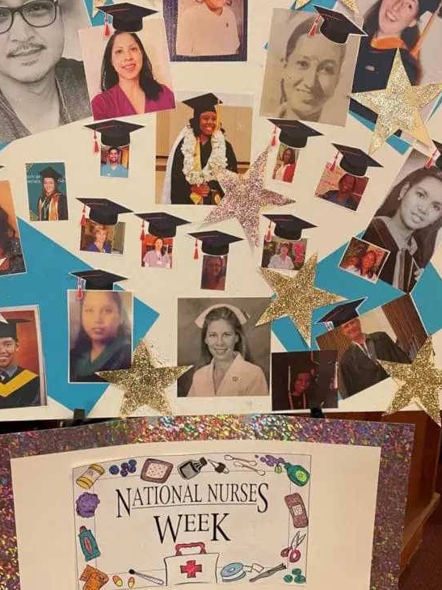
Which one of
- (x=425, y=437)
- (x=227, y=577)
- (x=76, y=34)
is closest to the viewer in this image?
(x=76, y=34)

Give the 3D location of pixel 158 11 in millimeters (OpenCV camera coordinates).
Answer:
(-78, -352, 803)

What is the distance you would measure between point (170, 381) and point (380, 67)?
50 cm

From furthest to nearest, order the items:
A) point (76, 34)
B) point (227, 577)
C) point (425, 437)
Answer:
point (425, 437) > point (227, 577) > point (76, 34)

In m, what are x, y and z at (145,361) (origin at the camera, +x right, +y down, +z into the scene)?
(-0.11, 0.09, 0.88)

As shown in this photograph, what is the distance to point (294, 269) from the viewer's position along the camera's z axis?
0.88m

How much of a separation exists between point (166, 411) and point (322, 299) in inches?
10.6

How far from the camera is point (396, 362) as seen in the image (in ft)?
3.03

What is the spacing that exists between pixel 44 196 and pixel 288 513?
0.57 metres

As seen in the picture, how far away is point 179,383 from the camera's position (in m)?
0.89

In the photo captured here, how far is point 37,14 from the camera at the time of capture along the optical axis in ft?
2.58

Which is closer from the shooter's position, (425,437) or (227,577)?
(227,577)

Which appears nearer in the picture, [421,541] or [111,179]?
[111,179]

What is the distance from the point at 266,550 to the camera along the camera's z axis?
953 mm

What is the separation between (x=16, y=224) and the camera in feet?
2.72

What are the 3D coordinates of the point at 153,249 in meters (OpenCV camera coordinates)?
(-0.09, -0.06, 0.86)

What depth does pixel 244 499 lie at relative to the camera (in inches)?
37.2

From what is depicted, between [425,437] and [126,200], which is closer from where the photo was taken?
[126,200]

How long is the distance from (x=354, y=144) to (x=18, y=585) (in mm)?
775

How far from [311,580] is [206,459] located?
0.81 feet

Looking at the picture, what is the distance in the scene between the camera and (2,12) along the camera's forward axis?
780 mm

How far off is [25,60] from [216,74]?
0.24 metres

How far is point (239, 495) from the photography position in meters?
0.94
